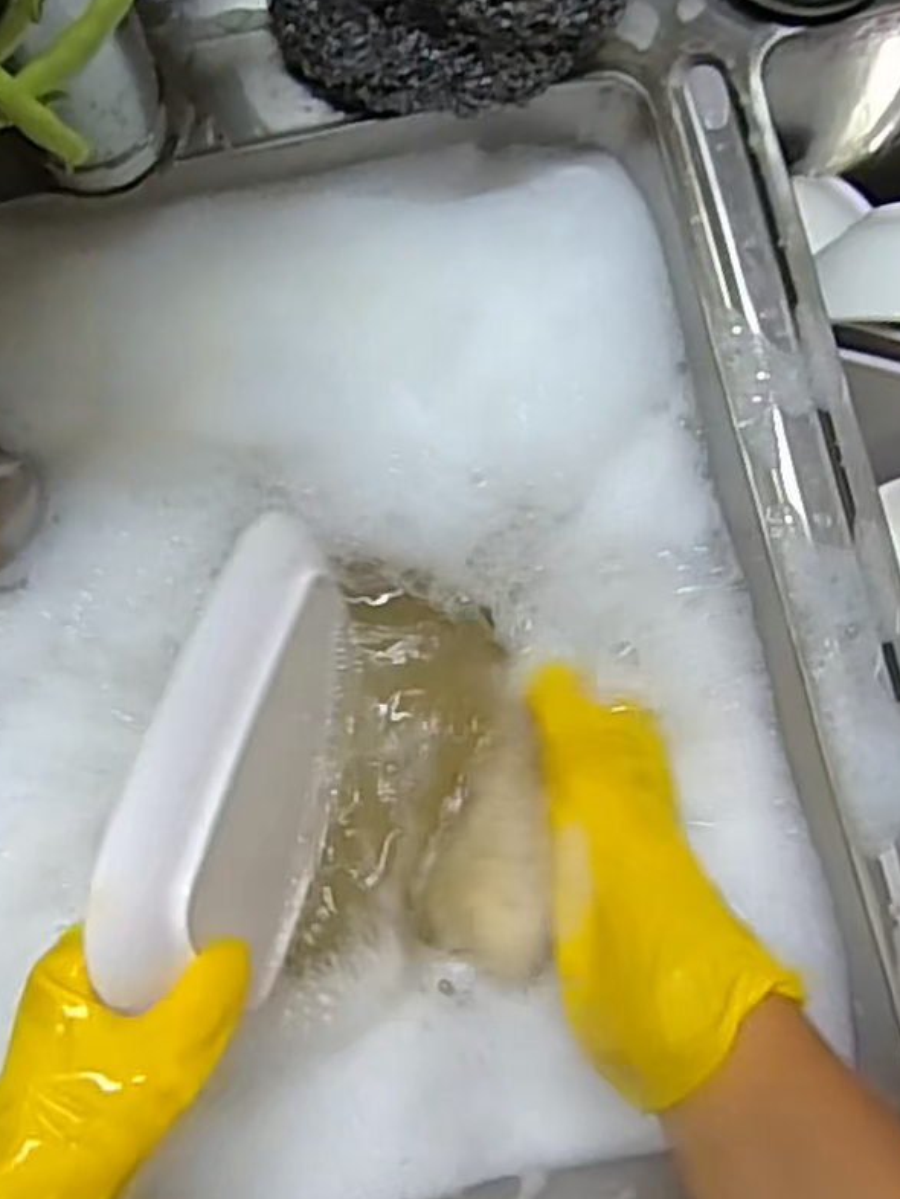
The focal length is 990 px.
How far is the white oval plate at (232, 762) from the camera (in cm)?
40.9
